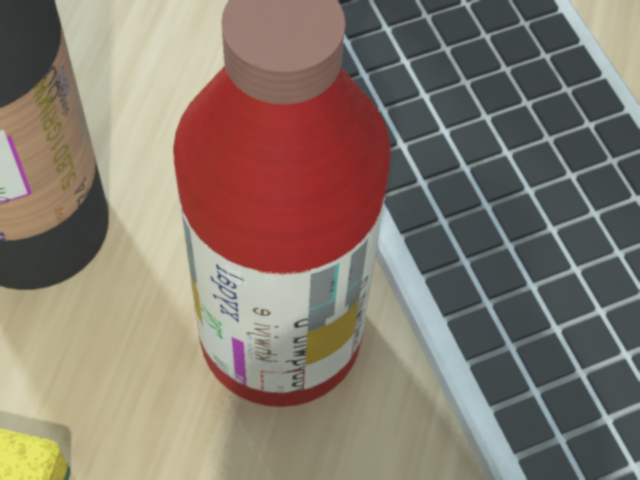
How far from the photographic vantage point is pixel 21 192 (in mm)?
378

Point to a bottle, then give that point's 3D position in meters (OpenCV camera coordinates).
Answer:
(281, 202), at (-0.010, -0.010, 0.300)

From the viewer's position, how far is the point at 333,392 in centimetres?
42.1

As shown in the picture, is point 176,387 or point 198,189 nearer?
point 198,189

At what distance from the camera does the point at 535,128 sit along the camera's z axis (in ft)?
1.51

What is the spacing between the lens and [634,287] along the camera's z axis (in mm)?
427

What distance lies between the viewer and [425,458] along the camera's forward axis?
0.41 metres

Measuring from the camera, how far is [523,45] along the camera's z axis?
482 millimetres

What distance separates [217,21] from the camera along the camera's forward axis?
1.653ft

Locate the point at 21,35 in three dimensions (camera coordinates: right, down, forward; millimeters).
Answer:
(-85, -58, 323)

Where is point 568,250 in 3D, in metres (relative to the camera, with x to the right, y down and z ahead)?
(0.096, 0.004, 0.436)

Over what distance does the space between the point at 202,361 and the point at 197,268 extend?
84mm

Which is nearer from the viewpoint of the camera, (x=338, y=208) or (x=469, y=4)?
(x=338, y=208)

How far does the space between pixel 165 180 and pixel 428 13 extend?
0.14 m

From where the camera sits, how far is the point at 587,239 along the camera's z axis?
1.432ft

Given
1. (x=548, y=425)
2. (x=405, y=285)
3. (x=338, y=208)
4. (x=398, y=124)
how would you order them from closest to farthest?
1. (x=338, y=208)
2. (x=548, y=425)
3. (x=405, y=285)
4. (x=398, y=124)

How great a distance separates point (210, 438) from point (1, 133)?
13.5 cm

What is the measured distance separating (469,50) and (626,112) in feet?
0.23
